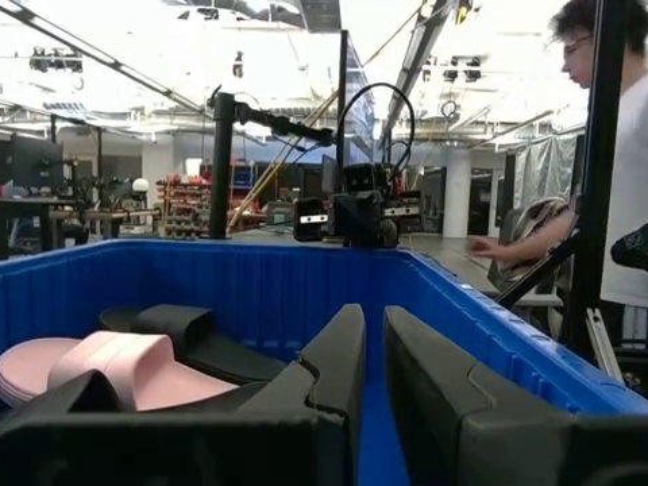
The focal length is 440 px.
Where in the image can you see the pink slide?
(120,359)

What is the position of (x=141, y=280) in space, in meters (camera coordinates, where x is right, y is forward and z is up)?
(-0.262, 0.631, -0.053)

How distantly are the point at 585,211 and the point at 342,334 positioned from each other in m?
0.709

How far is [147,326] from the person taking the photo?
539 millimetres

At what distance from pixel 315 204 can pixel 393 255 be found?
0.136 meters

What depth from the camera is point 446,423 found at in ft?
0.202

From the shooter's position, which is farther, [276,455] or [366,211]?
[366,211]

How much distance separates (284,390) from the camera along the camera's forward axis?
0.207 ft

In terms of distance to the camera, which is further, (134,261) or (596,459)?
(134,261)

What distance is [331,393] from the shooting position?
0.063 m

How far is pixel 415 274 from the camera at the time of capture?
470mm

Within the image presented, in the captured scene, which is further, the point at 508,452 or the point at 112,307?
the point at 112,307

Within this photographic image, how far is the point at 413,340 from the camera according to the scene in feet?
0.269

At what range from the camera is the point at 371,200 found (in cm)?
57.2

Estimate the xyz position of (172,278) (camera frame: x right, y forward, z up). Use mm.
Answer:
(-213, 619, -51)

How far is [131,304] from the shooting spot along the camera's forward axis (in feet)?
2.073

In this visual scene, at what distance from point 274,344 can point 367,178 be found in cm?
25.8
